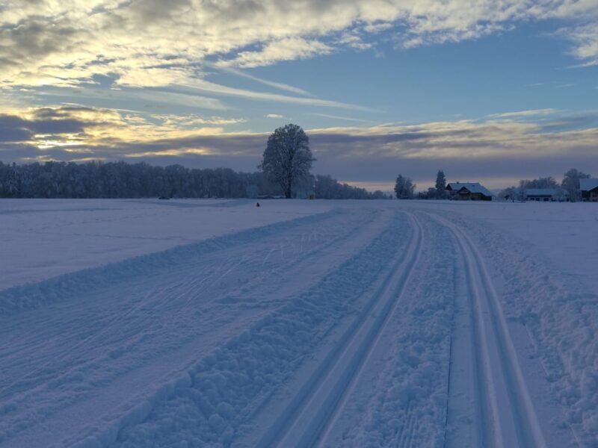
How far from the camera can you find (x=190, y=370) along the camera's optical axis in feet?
19.3

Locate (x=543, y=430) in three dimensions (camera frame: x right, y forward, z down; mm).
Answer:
(2363, 4785, 2001)

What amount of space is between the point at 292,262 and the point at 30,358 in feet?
27.2

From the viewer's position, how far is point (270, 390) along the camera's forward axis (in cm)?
567

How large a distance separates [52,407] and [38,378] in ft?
2.82

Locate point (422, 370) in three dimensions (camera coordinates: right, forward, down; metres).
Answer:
(1.53, 6.12, 1.82)

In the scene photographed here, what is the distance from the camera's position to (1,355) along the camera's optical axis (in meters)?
6.46

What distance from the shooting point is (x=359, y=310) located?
356 inches

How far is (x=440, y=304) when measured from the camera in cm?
927

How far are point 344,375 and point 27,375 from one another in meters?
3.77

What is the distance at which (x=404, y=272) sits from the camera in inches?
499

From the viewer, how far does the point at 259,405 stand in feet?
17.4

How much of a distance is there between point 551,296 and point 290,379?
621 cm

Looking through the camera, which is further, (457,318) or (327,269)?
(327,269)

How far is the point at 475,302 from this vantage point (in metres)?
9.61

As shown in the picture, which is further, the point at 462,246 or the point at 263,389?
the point at 462,246

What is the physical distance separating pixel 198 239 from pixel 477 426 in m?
14.2

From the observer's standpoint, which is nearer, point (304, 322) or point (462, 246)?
point (304, 322)

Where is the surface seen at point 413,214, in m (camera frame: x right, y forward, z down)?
(8.74, 37.66, -0.71)

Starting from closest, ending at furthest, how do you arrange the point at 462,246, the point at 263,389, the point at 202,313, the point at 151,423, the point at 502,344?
1. the point at 151,423
2. the point at 263,389
3. the point at 502,344
4. the point at 202,313
5. the point at 462,246

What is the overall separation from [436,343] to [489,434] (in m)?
2.47

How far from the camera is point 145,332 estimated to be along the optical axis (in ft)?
24.5

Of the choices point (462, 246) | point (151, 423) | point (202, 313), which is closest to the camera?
point (151, 423)
